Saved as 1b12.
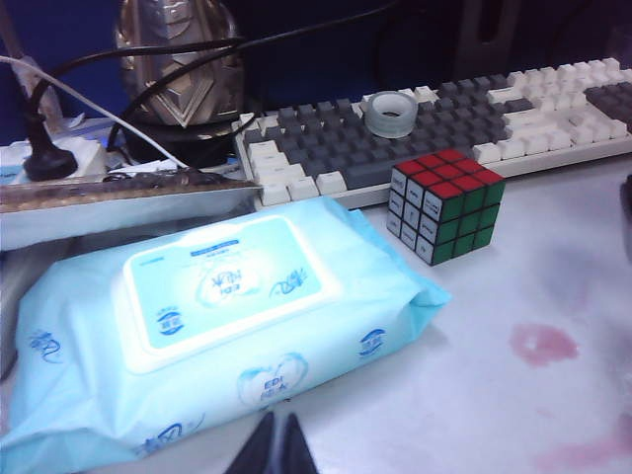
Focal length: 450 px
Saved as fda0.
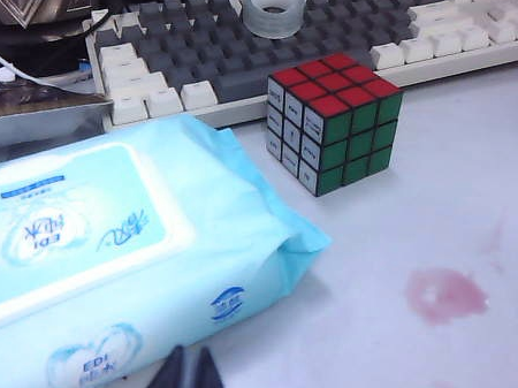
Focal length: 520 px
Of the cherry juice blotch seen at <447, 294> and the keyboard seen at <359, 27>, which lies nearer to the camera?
The cherry juice blotch
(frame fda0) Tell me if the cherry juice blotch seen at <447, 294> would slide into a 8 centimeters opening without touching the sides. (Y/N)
Y
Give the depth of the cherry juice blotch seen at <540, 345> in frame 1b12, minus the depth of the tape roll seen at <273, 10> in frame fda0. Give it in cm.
-14.8 centimeters
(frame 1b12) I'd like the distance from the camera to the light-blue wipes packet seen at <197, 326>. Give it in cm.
21.0 centimeters
